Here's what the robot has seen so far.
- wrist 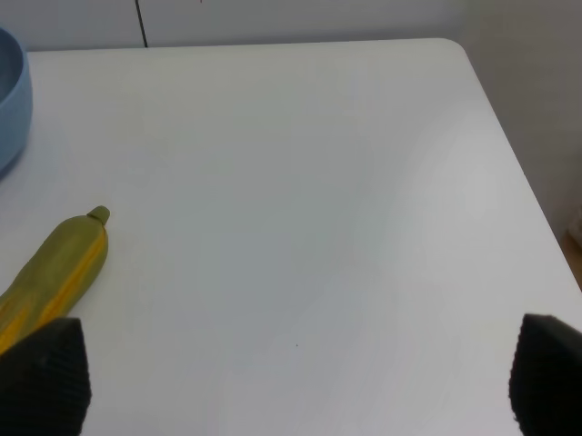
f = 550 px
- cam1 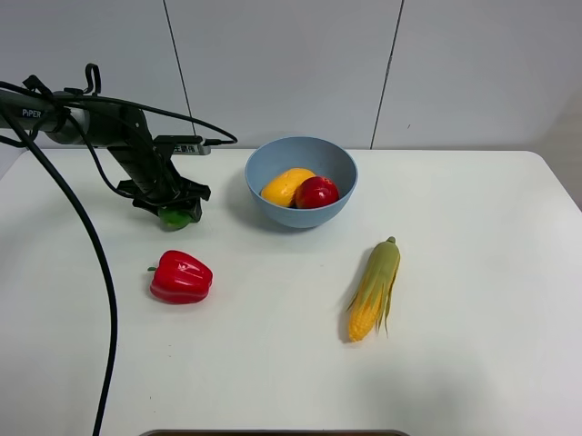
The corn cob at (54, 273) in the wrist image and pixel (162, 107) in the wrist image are 27.2 centimetres apart.
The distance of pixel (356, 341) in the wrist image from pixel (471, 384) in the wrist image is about 8.7 centimetres.
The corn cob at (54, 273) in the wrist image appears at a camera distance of 40.6 centimetres.
